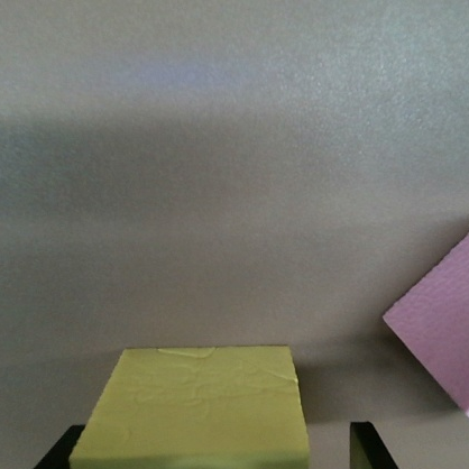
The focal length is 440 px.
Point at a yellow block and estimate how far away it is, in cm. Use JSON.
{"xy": [193, 448], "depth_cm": 11.3}
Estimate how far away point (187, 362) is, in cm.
15.6
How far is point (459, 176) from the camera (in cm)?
15.0
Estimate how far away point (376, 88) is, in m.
0.139
